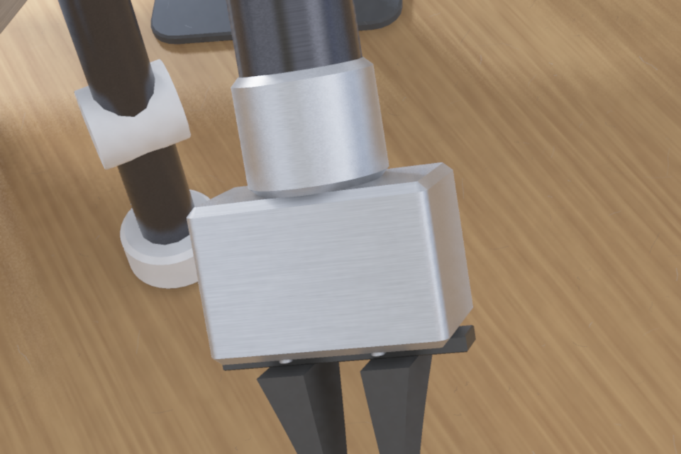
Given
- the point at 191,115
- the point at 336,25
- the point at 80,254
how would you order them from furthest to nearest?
the point at 191,115 > the point at 80,254 > the point at 336,25

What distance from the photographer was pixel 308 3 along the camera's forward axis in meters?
0.465

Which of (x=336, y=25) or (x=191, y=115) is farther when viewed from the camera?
(x=191, y=115)

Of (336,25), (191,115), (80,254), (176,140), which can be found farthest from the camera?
(191,115)

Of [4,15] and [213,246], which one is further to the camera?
[4,15]

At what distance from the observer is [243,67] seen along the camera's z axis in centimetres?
47.8

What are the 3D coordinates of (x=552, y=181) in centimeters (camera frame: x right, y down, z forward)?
(16.0, -3.4, 105.2)

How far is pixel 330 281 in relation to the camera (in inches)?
18.73

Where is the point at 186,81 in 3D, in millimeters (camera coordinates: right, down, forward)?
(-130, -122, 1176)

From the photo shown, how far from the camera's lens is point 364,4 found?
119.7 centimetres

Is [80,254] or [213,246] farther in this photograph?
[80,254]

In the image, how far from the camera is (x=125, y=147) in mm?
922

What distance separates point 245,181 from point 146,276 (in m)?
0.121

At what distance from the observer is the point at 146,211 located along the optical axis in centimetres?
98.6

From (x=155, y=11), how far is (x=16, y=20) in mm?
133

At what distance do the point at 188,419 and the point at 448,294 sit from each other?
0.508m

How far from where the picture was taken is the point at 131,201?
0.988 metres

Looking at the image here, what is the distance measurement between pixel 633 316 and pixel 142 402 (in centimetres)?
34.3

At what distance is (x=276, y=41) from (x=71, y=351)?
584 millimetres

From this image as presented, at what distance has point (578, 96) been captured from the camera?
1.107 metres

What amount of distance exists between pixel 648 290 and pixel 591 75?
8.71 inches

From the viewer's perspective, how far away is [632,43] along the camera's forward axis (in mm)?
1138

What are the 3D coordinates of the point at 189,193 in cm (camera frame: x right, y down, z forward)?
(-10.9, -2.4, 100.3)
